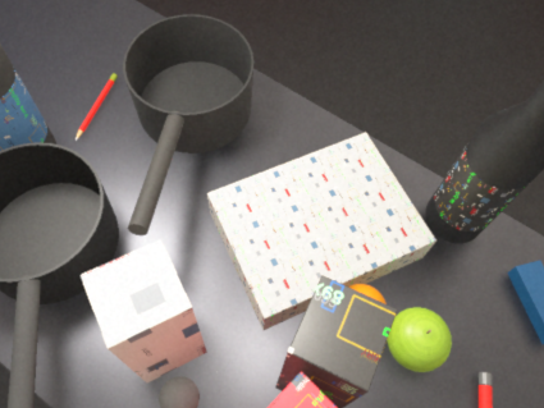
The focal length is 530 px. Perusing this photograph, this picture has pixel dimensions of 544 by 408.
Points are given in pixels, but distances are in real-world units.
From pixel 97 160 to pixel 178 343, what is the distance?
0.32 metres

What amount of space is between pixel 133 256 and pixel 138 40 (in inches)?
14.41

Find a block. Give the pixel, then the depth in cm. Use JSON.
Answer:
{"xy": [542, 302], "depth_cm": 63.9}

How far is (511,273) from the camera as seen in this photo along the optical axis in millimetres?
670

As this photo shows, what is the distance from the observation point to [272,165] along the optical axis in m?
0.73

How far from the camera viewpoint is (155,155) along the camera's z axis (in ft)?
2.00

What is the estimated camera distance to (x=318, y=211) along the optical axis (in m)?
0.64

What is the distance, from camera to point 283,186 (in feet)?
2.15

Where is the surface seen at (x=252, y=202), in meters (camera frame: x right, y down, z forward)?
(-0.023, -0.002, 0.642)

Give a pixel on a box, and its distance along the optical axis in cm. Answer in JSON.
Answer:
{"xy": [145, 312], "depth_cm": 44.3}

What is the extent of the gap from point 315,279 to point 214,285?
13.1cm

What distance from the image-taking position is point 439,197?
25.83 inches

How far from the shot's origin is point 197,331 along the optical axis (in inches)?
20.58

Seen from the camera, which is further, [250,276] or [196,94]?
[196,94]

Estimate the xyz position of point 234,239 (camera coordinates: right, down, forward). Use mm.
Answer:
(-43, 41, 620)

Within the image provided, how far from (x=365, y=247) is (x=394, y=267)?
0.06 meters

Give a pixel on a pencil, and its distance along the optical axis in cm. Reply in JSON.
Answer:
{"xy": [96, 105], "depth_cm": 75.6}

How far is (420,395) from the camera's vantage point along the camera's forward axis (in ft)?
2.00
